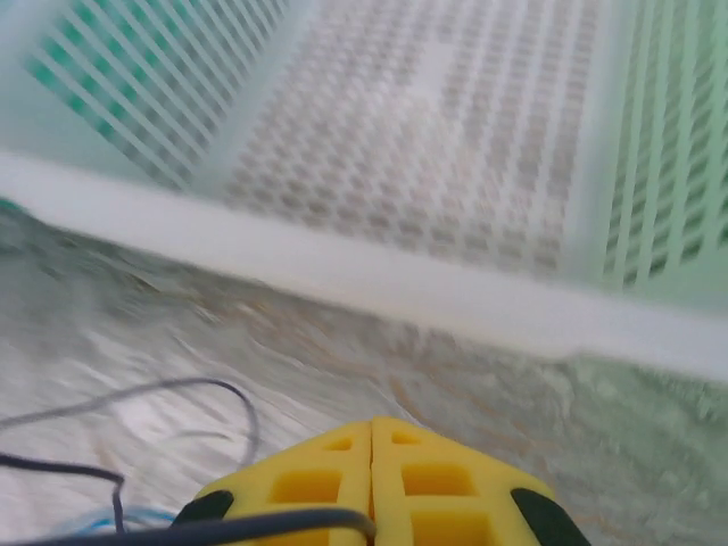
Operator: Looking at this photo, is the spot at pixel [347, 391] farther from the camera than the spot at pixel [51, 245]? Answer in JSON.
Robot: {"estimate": false}
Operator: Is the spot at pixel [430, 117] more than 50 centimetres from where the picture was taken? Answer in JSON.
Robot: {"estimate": false}
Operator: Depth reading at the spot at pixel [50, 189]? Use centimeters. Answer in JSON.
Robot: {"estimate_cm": 11.9}
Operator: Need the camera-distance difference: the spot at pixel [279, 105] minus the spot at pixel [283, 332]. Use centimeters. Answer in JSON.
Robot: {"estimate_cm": 4.8}
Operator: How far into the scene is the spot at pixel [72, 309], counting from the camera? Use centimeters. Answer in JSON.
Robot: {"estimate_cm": 22.3}
